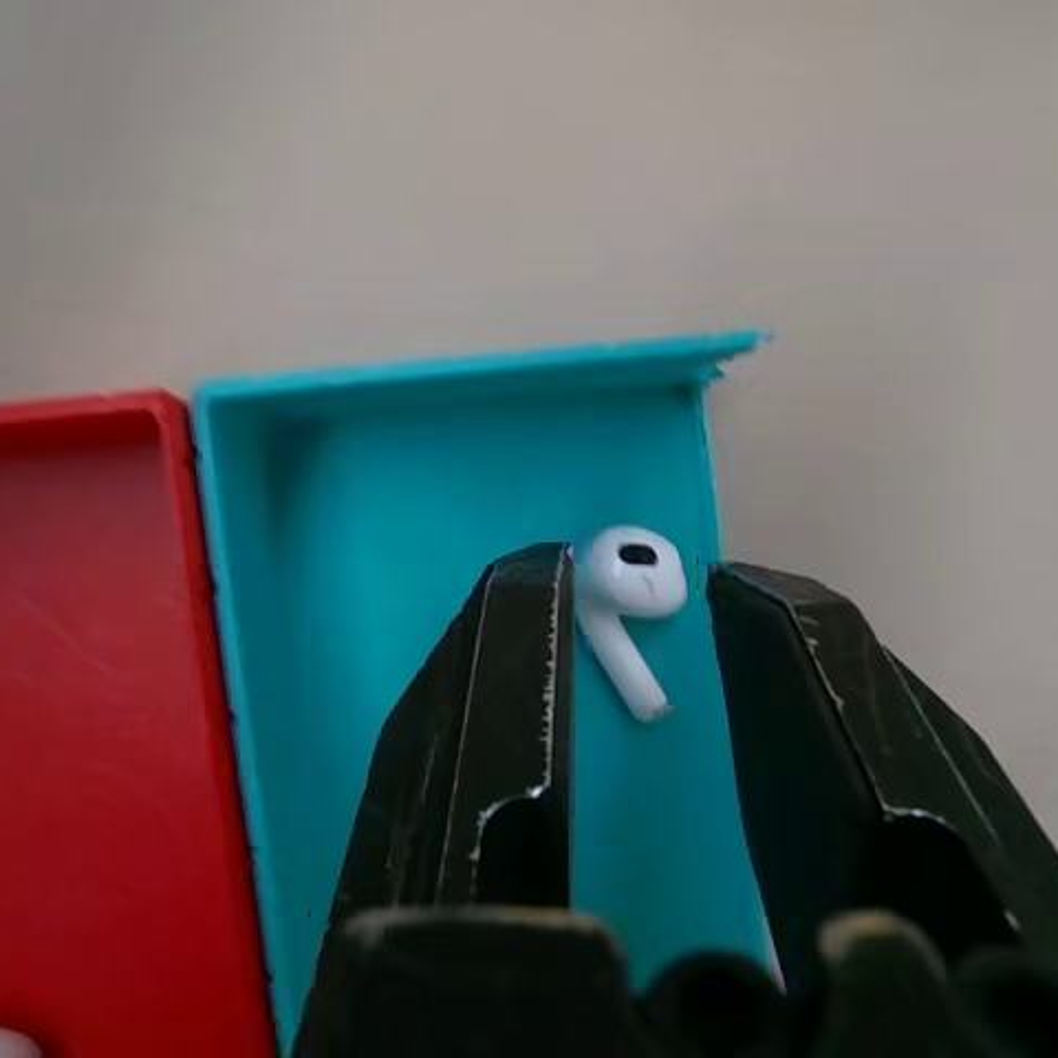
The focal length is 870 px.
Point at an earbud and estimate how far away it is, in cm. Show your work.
Location: (627, 578)
Edge pixels: (626, 708), (633, 525)
Apparent size = √((633 - 626)² + (708 - 525)²) = 183 px
Actual size ≈ 3.2 cm
Depth = focal length × actual size / apparent size = 870 × 3.2 / 183 = 15.2 cm
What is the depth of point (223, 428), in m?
0.125
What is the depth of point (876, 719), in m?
0.067
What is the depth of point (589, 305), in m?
0.156
